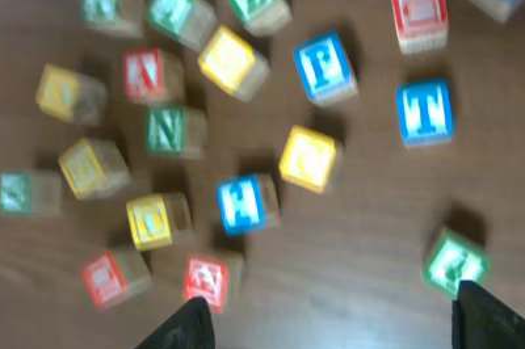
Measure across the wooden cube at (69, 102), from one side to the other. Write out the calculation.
Actual span ~ 3.5 cm
Opposite edges: (65, 119), (78, 74)
Span in pixels = sqrt((78 - 65)**2 + (119 - 74)**2) = 47 px
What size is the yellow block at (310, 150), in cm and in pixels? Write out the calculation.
Actual span ~ 3.5 cm
Opposite edges: (299, 184), (317, 132)
Span in pixels = sqrt((317 - 299)**2 + (184 - 132)**2) = 55 px
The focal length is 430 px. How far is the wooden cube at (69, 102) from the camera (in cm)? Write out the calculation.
Distance from the camera = focal length * actual span / span in pixels = 430 * 3.5 / 47 = 32.0 cm
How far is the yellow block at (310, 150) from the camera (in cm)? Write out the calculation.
Distance from the camera = focal length * actual span / span in pixels = 430 * 3.5 / 55 = 27.4 cm
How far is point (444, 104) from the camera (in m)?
0.247
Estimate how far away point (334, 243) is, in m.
0.293
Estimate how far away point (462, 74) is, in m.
0.274
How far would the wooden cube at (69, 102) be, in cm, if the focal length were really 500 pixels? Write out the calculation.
Distance from the camera = focal length * actual span / span in pixels = 500 * 3.5 / 47 = 37.2 cm
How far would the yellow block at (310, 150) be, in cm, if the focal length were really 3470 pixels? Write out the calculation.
Distance from the camera = focal length * actual span / span in pixels = 3470 * 3.5 / 55 = 220.8 cm
